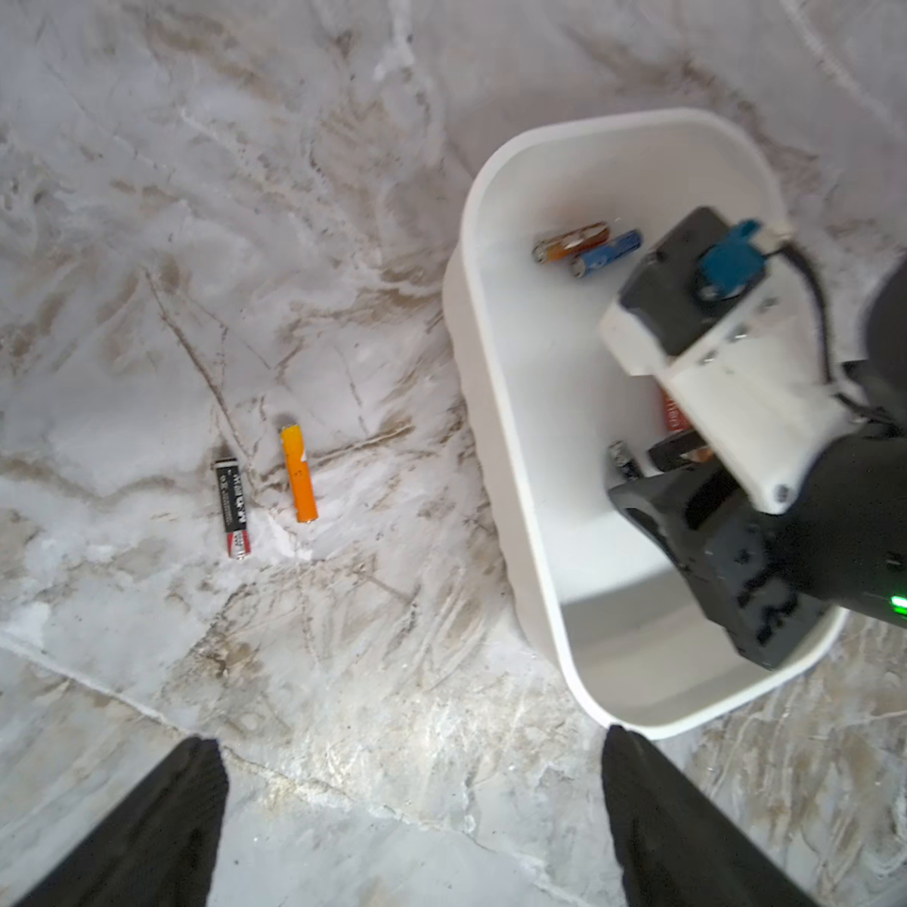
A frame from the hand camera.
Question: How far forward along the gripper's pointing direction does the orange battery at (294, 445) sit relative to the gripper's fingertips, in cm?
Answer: 15.3 centimetres

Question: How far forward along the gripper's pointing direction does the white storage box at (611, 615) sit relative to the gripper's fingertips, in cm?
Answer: 15.8 centimetres

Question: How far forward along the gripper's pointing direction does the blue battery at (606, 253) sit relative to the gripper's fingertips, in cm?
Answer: 23.5 centimetres

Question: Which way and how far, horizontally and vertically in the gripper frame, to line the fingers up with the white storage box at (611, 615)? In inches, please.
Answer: right: 4.4 inches and down: 4.2 inches

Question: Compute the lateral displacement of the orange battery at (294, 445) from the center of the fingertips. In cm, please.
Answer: left: 5.5 centimetres

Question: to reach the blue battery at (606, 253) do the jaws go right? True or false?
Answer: true

